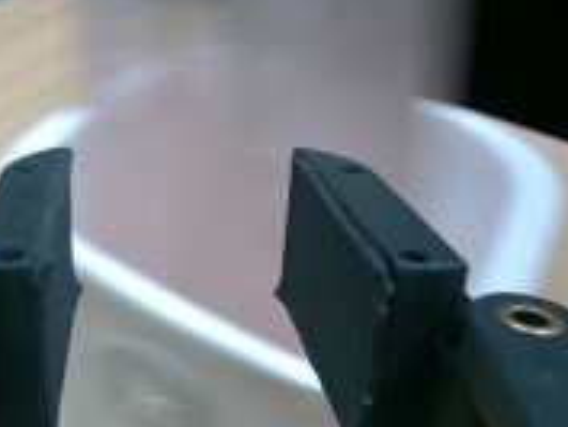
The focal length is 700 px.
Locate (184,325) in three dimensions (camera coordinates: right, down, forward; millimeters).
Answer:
(-21, 24, 147)

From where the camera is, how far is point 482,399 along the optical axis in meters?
0.074

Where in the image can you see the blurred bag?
[267,56]

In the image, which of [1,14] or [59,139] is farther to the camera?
[1,14]

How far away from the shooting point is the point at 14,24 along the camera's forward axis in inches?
22.36

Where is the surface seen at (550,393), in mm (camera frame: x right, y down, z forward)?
(23, 16, 68)

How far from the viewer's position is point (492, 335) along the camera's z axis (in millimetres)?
76

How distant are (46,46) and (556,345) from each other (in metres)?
0.541

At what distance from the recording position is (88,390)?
19.3cm

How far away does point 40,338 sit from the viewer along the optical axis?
7.5 cm

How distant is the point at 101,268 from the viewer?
15.4 centimetres

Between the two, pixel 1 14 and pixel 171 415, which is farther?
pixel 1 14

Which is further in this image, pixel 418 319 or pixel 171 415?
pixel 171 415

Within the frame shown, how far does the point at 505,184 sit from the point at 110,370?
0.406 ft

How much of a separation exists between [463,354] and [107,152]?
13.4cm

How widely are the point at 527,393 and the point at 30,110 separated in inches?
18.10

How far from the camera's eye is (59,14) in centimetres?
59.4

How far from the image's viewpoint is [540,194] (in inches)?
8.13
